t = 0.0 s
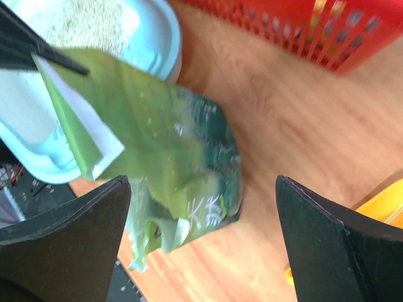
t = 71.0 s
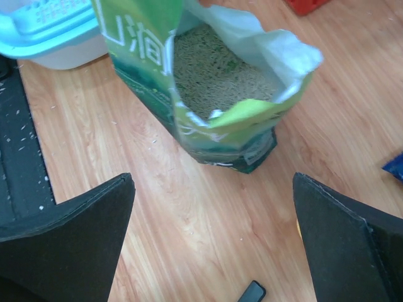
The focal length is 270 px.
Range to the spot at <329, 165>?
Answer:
about 36.0 centimetres
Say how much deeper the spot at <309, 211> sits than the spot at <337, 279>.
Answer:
about 2.8 centimetres
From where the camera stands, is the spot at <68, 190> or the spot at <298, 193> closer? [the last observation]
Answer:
the spot at <298, 193>
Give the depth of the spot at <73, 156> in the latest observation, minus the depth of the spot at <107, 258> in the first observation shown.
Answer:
31.0 centimetres
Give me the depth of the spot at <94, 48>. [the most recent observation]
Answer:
about 41.2 centimetres
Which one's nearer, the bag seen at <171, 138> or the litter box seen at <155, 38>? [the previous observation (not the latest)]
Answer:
the bag
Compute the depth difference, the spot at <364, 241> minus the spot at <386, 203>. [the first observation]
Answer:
about -28.0 centimetres
